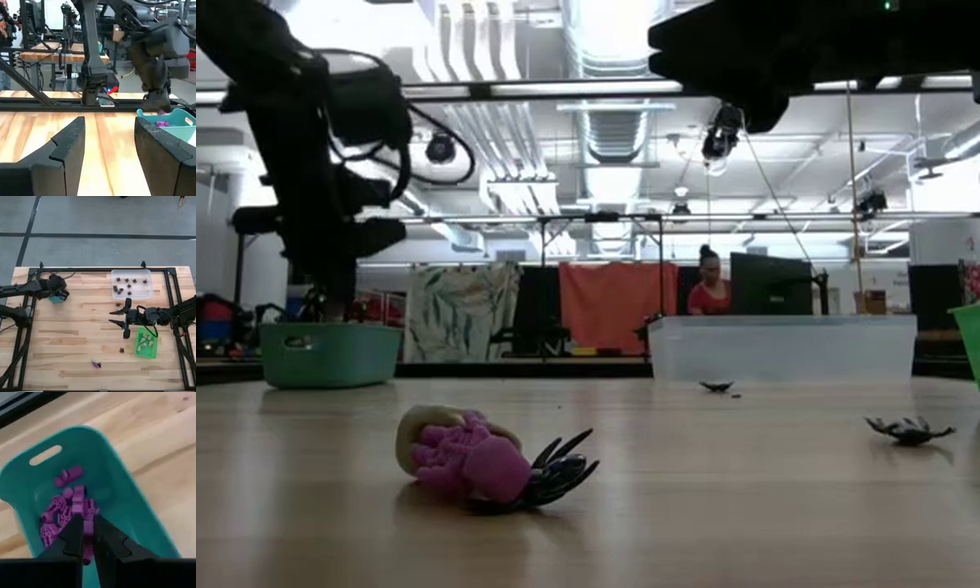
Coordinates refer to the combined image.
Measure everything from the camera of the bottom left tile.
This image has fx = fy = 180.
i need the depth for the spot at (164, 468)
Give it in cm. 19.9
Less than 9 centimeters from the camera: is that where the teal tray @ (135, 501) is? no
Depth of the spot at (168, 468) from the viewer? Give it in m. 0.199
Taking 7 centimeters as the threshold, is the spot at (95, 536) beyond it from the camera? yes
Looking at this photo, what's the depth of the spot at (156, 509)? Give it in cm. 19.0
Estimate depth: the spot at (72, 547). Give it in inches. 2.5
